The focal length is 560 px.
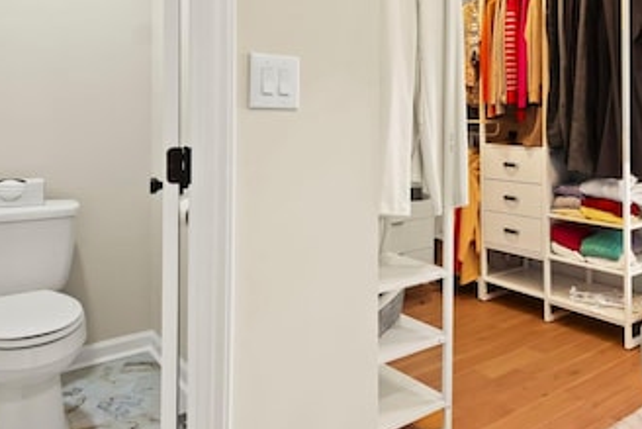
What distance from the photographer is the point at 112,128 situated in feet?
8.93

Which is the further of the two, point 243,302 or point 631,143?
point 631,143

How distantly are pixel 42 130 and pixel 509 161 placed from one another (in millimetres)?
2411

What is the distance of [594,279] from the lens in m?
3.33

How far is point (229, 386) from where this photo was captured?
4.43ft

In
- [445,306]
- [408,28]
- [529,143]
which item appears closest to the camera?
[408,28]

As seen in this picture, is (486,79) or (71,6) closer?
(71,6)

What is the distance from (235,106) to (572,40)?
88.7 inches

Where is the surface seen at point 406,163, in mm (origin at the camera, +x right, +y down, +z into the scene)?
(271, -166, 1729)

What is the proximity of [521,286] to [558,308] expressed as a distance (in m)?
0.24

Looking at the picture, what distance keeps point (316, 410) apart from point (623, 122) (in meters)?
2.13

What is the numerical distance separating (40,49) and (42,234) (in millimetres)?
791

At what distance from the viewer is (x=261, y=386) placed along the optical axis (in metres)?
1.42

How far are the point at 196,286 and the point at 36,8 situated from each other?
71.5 inches

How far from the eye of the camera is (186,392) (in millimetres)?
1397

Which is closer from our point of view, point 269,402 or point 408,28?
point 269,402

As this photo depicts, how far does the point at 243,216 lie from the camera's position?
4.37 ft

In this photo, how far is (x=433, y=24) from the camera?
1761mm

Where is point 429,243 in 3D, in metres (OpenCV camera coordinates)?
(0.61, 0.15, 3.09)

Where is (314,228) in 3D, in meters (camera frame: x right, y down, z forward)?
(-0.01, 0.03, 1.44)

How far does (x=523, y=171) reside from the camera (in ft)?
10.3

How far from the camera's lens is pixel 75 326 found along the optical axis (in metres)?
2.09

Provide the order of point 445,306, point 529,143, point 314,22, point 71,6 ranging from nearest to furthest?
point 314,22
point 445,306
point 71,6
point 529,143
